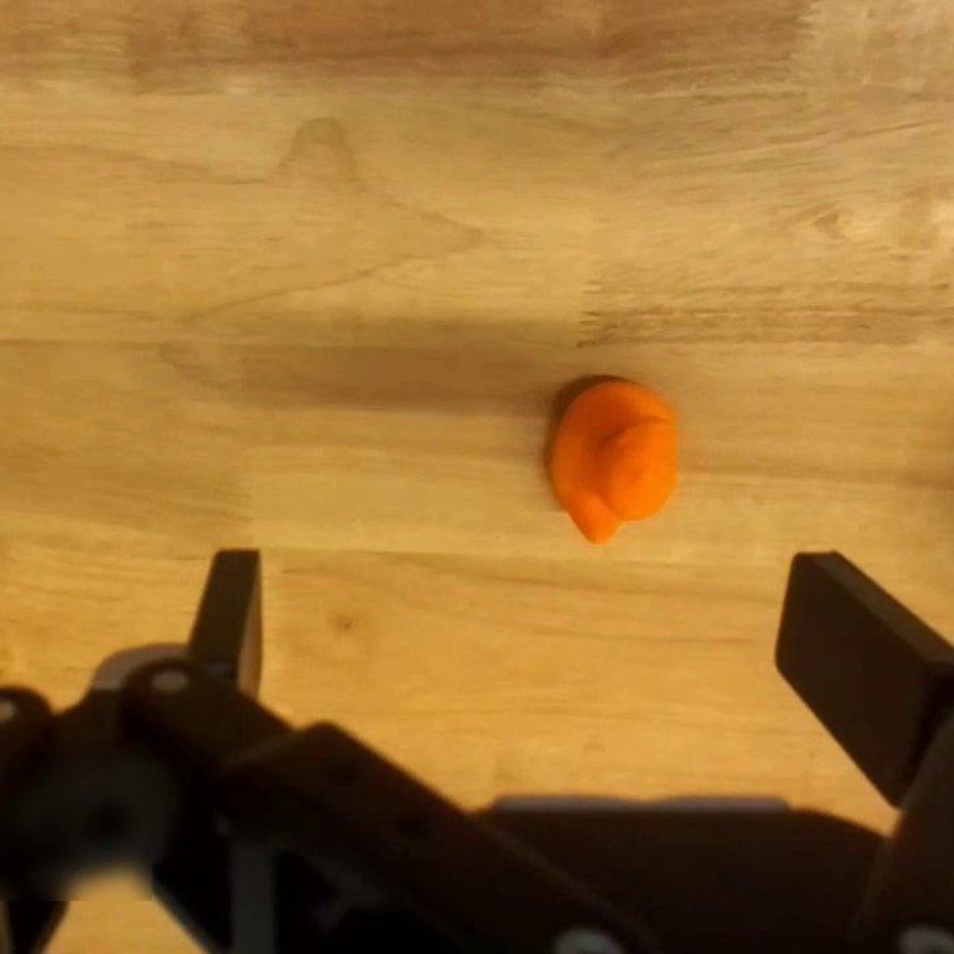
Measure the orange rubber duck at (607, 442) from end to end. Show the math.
Actual span: about 4.6 cm
Edge pixels: (579, 390), (647, 516)
Span in pixels = sqrt((647 - 579)^2 + (516 - 390)^2) = 143 px
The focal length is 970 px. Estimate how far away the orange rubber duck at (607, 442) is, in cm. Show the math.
Distance = focal length * actual span / span in pixels = 970 * 4.6 / 143 = 31.2 cm
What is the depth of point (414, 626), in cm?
36.2
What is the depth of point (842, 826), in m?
0.09
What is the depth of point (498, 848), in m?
0.08
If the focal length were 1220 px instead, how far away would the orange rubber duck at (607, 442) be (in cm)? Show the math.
Distance = focal length * actual span / span in pixels = 1220 * 4.6 / 143 = 39.2 cm
